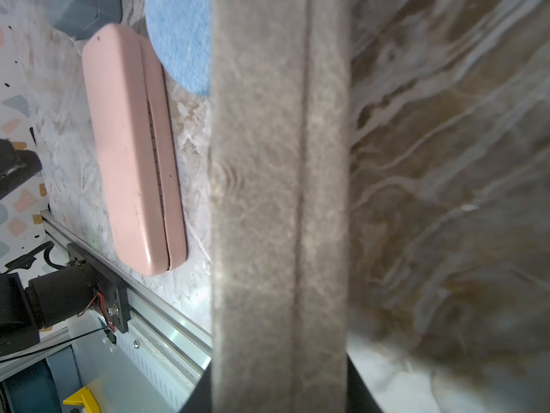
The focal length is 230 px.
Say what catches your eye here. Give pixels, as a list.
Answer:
- taupe glasses case (277, 200)

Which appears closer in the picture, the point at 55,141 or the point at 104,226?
the point at 104,226

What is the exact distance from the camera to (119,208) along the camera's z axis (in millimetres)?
182

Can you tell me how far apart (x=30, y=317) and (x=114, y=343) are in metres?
0.121

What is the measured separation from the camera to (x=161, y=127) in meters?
0.167

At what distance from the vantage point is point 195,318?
0.206 m

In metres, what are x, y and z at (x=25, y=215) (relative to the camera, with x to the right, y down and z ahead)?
(-0.523, 0.017, 0.500)

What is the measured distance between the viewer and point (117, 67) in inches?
5.68

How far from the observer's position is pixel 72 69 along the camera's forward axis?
0.270 m

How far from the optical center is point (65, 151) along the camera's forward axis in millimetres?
339

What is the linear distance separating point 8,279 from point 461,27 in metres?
0.462

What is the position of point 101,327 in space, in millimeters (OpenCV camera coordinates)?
(-284, 185, 390)

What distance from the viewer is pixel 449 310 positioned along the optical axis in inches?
3.48

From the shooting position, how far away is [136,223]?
0.168m

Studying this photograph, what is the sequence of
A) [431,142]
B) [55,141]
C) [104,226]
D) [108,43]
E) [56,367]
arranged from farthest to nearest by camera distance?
[56,367] → [55,141] → [104,226] → [108,43] → [431,142]

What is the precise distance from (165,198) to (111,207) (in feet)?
0.181
